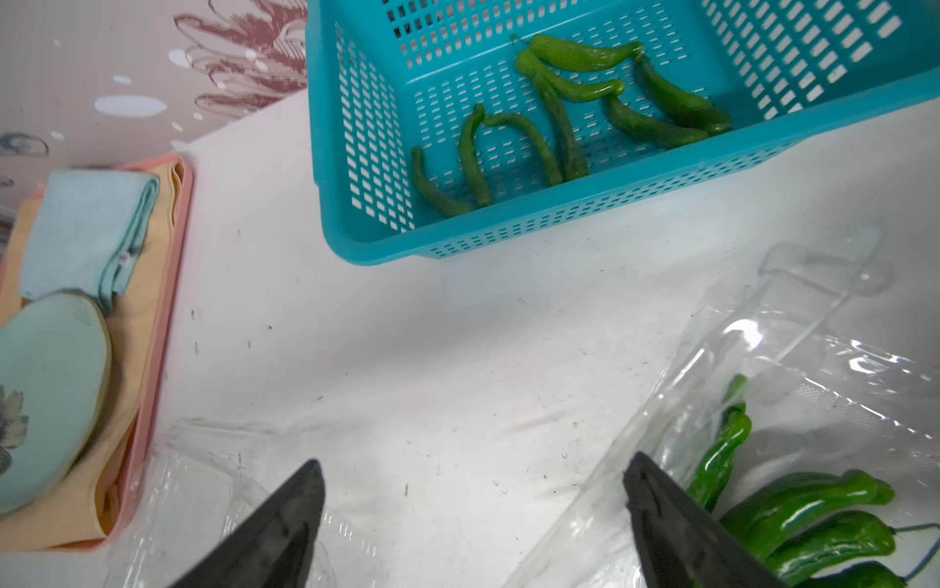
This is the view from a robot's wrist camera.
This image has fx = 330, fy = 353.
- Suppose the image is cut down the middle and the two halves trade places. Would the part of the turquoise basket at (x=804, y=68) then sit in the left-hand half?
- Yes
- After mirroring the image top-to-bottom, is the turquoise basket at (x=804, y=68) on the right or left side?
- Right
